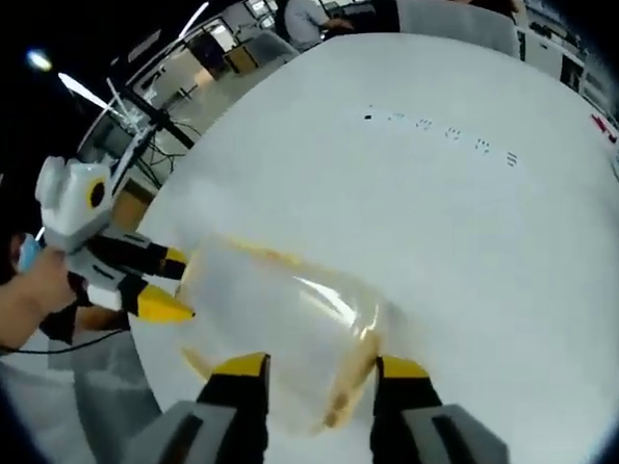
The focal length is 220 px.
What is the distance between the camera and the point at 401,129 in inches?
9.99

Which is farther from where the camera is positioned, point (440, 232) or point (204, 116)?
point (204, 116)

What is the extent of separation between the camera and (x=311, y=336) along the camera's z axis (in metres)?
0.182

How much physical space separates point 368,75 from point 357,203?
332 mm

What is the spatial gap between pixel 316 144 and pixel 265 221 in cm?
13.6

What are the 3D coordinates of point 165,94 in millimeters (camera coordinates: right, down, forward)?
(-3441, -3393, 3616)

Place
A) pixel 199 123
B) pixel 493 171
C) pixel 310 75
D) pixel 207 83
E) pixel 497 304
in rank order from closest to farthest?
1. pixel 497 304
2. pixel 493 171
3. pixel 310 75
4. pixel 199 123
5. pixel 207 83

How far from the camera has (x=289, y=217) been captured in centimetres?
25.9

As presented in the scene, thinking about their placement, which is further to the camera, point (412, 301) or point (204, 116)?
point (204, 116)

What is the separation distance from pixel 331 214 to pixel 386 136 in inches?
5.32

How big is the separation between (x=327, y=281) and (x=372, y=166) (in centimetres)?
14.3

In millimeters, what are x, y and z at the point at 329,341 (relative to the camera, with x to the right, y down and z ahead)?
(16, 93, 169)

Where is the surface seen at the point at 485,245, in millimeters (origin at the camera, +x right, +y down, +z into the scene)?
(162, 8, 154)

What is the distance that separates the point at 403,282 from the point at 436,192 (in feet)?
0.332

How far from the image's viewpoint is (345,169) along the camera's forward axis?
25.8cm

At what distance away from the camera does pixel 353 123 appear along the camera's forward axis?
0.295m

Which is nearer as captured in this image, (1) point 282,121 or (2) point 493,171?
(2) point 493,171

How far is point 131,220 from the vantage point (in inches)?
53.75

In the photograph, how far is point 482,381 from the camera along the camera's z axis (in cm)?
10.5

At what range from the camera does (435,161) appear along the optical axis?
213 millimetres

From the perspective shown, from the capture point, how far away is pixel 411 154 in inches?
9.05

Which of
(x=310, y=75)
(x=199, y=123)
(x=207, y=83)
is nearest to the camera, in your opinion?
(x=310, y=75)

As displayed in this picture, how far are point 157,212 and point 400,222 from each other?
554 mm
